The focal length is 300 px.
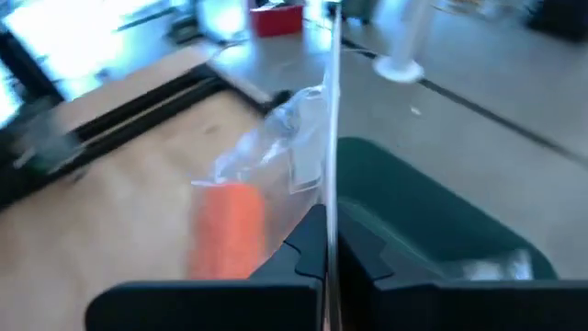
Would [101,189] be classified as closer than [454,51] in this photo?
Yes

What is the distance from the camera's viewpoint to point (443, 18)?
2.811 ft

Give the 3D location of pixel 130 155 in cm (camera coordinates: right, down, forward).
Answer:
(-29.0, -1.9, 51.0)

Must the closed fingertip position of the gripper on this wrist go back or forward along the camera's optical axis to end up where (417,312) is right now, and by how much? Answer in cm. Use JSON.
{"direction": "back", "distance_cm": 6.8}

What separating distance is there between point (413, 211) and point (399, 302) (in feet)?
1.19

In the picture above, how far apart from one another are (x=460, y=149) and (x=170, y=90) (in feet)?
1.90

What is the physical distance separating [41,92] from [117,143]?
25.9 centimetres

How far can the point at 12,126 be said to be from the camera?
0.42m

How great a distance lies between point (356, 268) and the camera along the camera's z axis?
0.222 ft

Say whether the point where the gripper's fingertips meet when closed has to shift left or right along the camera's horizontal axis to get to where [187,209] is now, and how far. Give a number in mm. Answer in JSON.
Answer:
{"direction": "left", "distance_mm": 180}

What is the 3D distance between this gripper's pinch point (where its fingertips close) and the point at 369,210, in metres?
0.34

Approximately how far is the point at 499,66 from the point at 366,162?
0.57 meters

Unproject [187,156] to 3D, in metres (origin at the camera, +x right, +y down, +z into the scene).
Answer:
(-0.192, -0.018, 0.512)

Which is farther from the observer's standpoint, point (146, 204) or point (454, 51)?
point (454, 51)

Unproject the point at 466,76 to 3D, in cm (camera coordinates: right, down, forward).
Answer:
(39.0, -21.1, 68.9)

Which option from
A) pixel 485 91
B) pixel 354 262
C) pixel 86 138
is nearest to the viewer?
pixel 354 262

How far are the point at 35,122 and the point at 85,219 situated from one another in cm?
18.3

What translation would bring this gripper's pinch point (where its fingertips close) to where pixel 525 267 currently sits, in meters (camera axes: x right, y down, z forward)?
(0.208, 0.078, 0.176)

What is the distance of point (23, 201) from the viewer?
450 millimetres

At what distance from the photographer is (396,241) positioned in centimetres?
41.3

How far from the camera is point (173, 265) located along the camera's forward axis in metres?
0.40

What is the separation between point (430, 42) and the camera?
0.78 metres

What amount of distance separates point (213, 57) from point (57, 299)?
52.9 centimetres

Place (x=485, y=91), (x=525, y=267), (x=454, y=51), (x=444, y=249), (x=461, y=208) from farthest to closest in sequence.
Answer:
(x=454, y=51) → (x=485, y=91) → (x=444, y=249) → (x=461, y=208) → (x=525, y=267)

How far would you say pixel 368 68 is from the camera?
27.54 inches

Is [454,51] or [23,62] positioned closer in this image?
[23,62]

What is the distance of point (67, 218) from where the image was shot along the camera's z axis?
1.430 feet
